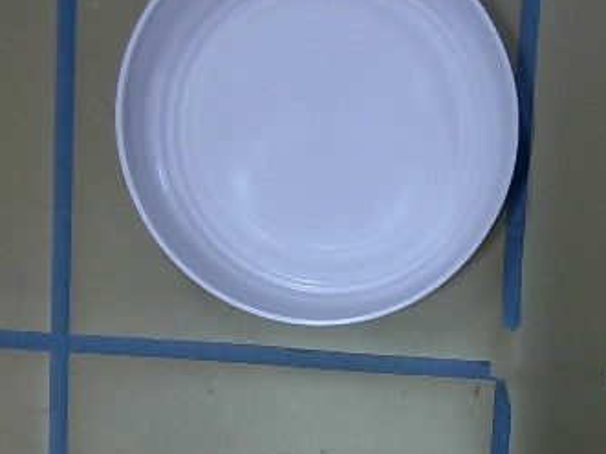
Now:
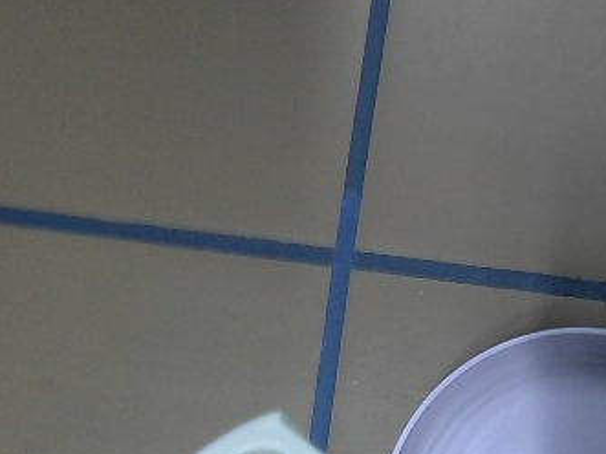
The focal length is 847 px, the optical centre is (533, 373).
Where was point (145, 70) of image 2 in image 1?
out of view
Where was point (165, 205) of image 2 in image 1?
out of view
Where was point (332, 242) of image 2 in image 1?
out of view
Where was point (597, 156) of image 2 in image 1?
out of view
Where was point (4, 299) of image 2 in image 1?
out of view
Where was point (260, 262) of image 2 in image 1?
out of view
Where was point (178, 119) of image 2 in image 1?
out of view
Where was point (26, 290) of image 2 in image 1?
out of view
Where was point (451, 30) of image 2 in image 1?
out of view
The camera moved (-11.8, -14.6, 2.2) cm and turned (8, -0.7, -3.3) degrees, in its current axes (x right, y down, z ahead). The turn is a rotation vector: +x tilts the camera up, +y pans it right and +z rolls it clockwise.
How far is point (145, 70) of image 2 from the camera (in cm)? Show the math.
Same point in image 1: out of view, so can't triangulate
Depth by eye ≈ 44.8 cm
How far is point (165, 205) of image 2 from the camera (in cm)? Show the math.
Same point in image 1: out of view, so can't triangulate
Depth by eye ≈ 44.6 cm
